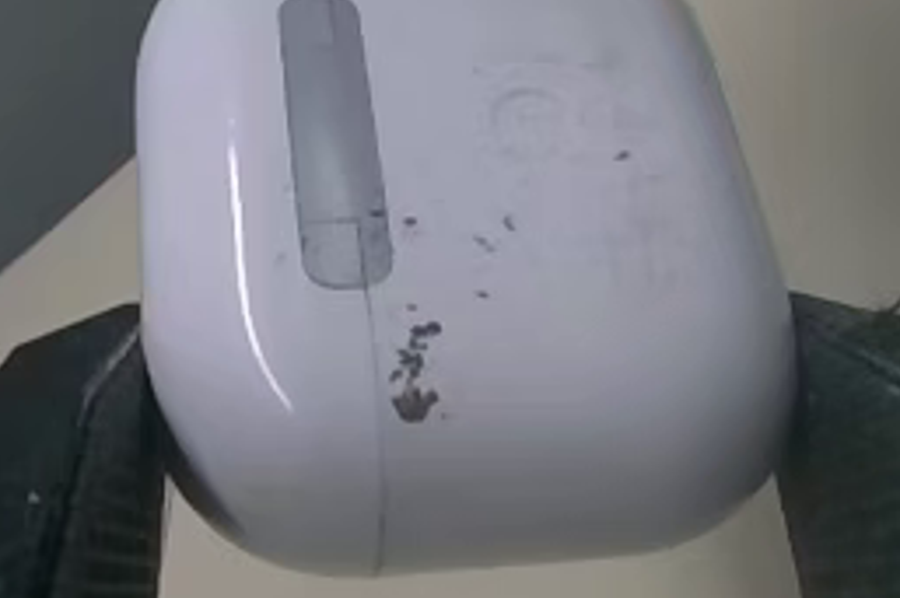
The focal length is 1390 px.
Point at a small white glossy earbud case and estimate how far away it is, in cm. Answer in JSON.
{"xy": [467, 302], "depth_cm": 8.5}
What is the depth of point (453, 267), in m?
0.087
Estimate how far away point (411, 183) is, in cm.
9.0
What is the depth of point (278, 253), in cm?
8.7
